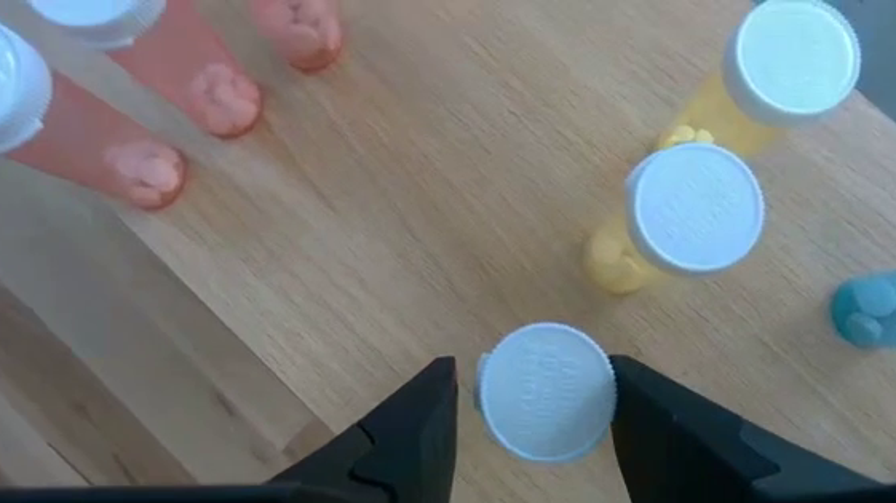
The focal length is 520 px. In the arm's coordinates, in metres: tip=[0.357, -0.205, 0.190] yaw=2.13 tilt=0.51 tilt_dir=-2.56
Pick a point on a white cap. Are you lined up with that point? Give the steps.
White cap: pixel (547, 380)
Spot straight below the gripper: (541, 375)
Gap right in the image ≈ 0.000 m
Gap up in the image ≈ -0.001 m
Image right, in the arm's axes = (cos(yaw), sin(yaw)) = (cos(2.13), sin(2.13)) = (-0.531, 0.848)
Image up, in the arm's axes = (-sin(yaw), cos(yaw)) = (-0.848, -0.531)
Move = gap right × image right + gap up × image up = 0.000 × (-0.531, 0.848) + (-0.001) × (-0.848, -0.531) = (0.001, 0.001) m
Target = tip + move = (0.357, -0.205) + (0.001, 0.001) = (0.358, -0.204) m
Distance to move = √(0.001² + 0.001²) = 0.001 m
Lined up (within 0.02 m)? 0.001 < 0.02, so yes
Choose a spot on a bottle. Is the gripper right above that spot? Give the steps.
Bottle: pixel (42, 122)
Spot straight below the gripper: (541, 375)
Gap right in the image ≈ -0.106 m
Gap up in the image ≈ 0.052 m
Image right, in the arm's axes = (cos(yaw), sin(yaw)) = (cos(2.13), sin(2.13)) = (-0.531, 0.848)
Image up, in the arm's axes = (-sin(yaw), cos(yaw)) = (-0.848, -0.531)
Move = gap right × image right + gap up × image up = -0.106 × (-0.531, 0.848) + 0.052 × (-0.848, -0.531) = (0.012, -0.117) m
Target = tip + move = (0.357, -0.205) + (0.012, -0.117) = (0.369, -0.322) m
Distance to move = √(0.012² + (-0.117)²) = 0.118 m
Lined up (within 0.02 m)? 0.118 ≥ 0.02, so no
